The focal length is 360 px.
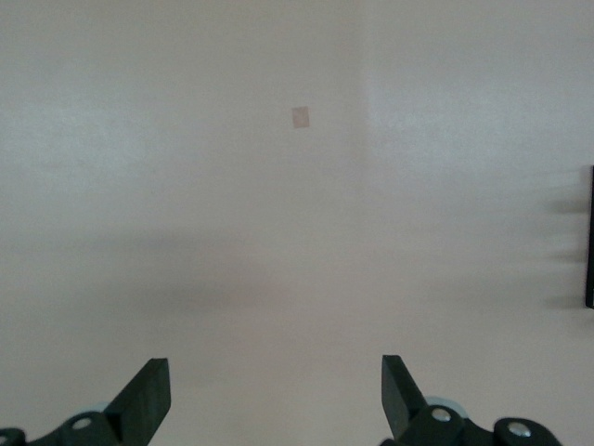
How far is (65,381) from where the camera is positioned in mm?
586

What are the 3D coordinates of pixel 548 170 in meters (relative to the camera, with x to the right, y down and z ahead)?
(0.374, -0.085, 0.537)

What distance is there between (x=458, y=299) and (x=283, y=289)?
0.277 meters

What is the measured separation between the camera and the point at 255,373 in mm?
583

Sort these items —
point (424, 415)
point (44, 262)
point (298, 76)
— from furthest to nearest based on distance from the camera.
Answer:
point (44, 262), point (298, 76), point (424, 415)

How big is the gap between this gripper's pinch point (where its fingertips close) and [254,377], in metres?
0.462

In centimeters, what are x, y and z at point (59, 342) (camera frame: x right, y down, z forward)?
(-38.9, 18.7, 57.8)

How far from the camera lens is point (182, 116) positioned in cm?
53.1

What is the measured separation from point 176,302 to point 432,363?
421 millimetres

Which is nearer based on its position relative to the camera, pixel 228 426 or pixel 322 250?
pixel 322 250

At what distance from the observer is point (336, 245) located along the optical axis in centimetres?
55.5

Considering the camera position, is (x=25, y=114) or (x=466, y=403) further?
(x=466, y=403)

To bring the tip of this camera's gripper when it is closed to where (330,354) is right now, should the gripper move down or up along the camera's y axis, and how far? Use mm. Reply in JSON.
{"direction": "down", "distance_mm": 142}

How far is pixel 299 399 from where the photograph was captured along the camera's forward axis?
58.8 cm

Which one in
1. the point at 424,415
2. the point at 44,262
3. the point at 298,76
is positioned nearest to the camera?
the point at 424,415

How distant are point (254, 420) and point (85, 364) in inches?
11.47

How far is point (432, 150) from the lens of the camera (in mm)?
535

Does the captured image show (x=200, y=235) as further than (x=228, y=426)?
No

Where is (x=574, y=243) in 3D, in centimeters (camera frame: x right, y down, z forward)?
(42.4, 2.6, 55.1)

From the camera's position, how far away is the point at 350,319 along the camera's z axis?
57.0 centimetres

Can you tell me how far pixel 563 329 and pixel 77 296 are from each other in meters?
0.777

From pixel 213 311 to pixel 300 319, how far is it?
0.450ft

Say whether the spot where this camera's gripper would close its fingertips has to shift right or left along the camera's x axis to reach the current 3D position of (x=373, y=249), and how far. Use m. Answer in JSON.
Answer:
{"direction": "right", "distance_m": 0.124}

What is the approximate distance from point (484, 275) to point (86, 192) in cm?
62.7

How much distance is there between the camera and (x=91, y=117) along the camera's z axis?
0.531 m

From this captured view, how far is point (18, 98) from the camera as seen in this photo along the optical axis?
528 mm

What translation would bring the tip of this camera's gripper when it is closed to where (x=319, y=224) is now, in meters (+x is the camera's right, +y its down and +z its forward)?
(0.041, -0.066, 0.386)
